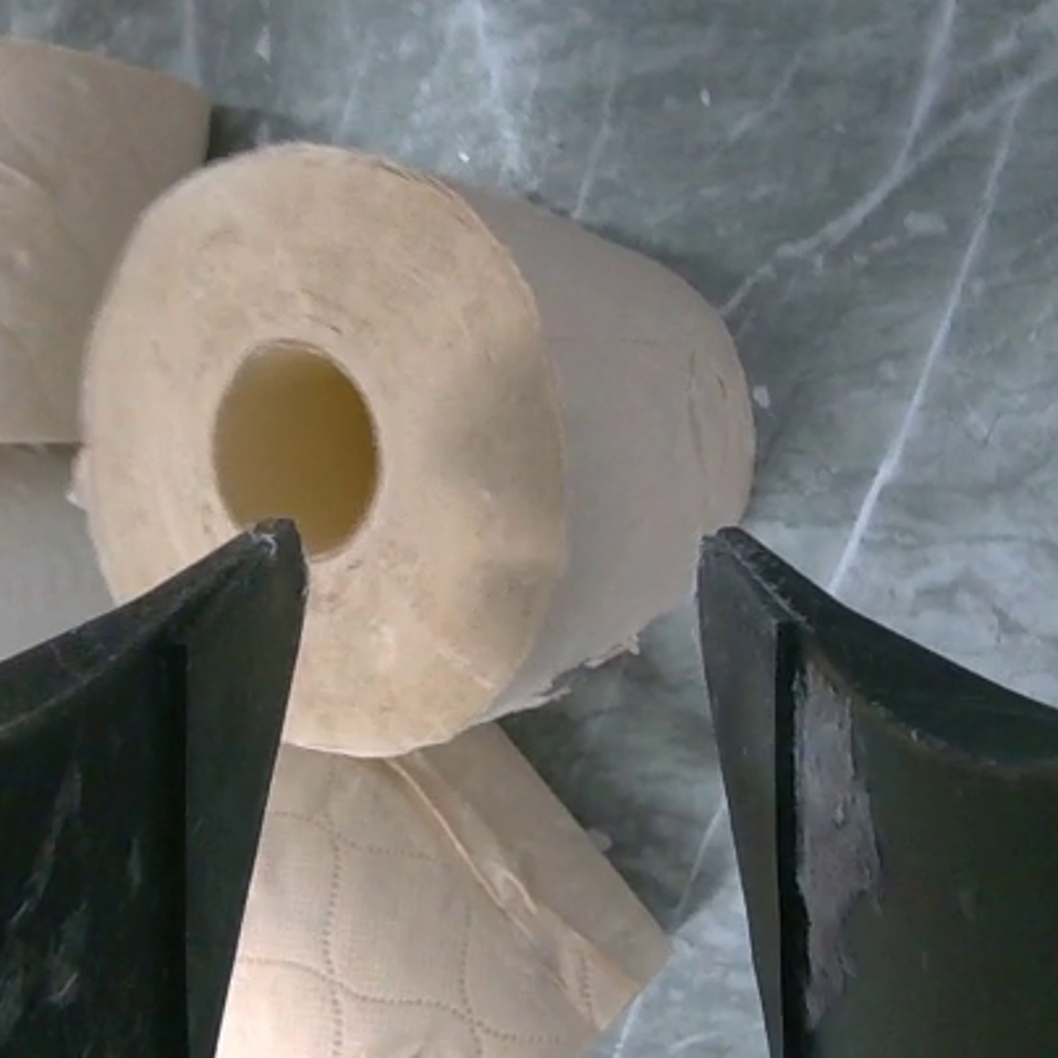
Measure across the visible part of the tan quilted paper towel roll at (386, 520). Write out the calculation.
Real span ≈ 10.4 cm
Endpoints: (317, 748), (487, 195)
Span in pixels = √((487 − 317)² + (748 − 195)²) = 579 px
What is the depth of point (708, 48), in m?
0.254
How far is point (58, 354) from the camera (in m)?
0.281
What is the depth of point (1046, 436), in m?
0.222
